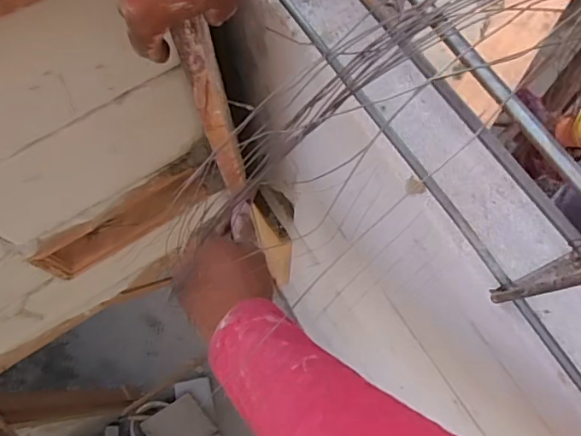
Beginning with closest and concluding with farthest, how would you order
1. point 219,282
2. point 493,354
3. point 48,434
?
point 493,354 < point 219,282 < point 48,434

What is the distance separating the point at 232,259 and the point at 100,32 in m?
0.256

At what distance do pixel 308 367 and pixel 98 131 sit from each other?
1.397ft

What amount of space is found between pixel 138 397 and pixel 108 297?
1.848 m

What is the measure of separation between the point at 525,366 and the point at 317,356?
13.7cm

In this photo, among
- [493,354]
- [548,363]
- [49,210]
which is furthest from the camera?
[49,210]

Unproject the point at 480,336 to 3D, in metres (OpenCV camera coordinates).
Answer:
(0.137, 0.085, 0.364)

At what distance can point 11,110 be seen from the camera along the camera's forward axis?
49.4 centimetres

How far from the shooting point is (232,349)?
0.356 m

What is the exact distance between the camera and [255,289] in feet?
1.354

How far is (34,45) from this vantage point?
44.5cm

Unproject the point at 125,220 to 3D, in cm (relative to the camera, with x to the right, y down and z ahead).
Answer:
(-27.6, 0.4, 84.2)

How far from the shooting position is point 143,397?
8.868ft

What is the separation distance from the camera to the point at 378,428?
27.8cm

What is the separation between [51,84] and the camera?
1.634 feet

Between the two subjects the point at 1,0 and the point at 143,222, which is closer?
the point at 1,0

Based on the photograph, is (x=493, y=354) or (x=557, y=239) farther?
(x=493, y=354)

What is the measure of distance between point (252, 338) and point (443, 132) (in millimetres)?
193

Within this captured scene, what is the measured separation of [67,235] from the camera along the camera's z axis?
0.732 metres

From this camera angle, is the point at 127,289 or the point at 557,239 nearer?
the point at 557,239

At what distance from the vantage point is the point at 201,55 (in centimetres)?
32.0

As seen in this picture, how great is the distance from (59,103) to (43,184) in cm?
13.9

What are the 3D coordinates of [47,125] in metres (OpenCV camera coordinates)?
(-0.262, -0.100, 0.544)
